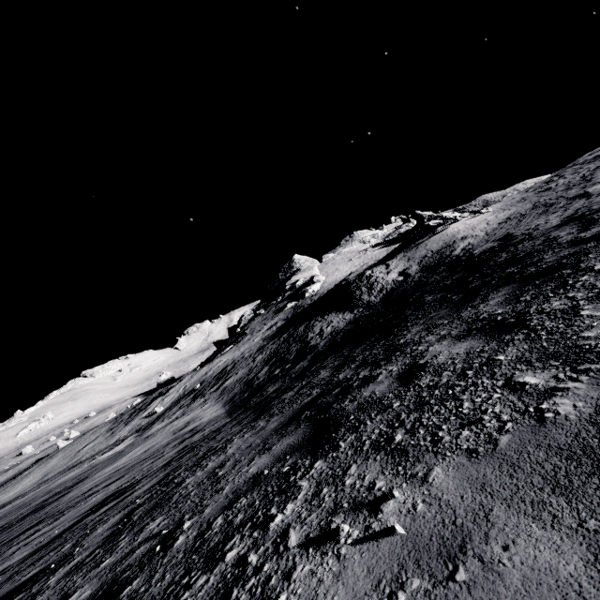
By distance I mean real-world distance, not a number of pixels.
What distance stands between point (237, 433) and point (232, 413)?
248 inches

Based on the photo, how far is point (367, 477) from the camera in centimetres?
171

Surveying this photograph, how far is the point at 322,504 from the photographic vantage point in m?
1.68

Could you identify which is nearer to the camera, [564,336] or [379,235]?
[564,336]

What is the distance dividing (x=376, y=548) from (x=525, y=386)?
126 cm

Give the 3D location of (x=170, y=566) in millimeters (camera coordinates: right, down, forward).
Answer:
(-842, 1729, 1944)

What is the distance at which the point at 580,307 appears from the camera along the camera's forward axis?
2.46 meters

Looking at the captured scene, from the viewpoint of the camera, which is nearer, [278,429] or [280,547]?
[280,547]

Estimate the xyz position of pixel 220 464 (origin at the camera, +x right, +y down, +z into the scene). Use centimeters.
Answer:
(-106, 221, 402)

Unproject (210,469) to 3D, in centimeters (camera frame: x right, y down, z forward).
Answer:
(-122, 230, 408)

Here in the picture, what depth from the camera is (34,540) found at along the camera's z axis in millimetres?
6184

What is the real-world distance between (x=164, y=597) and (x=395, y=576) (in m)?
1.39

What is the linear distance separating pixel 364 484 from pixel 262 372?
1683 centimetres

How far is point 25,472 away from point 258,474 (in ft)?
152

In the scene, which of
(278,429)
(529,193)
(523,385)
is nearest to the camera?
(523,385)

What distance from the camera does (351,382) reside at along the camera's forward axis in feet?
14.8

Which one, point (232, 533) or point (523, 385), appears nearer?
point (523, 385)

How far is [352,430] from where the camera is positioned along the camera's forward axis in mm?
2541

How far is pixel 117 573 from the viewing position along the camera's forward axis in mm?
2305

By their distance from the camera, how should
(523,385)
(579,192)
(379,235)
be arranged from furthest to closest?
(379,235) > (579,192) > (523,385)

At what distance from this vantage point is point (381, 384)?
3.46 meters

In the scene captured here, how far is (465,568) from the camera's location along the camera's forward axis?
0.94m

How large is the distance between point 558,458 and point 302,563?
1.14 metres
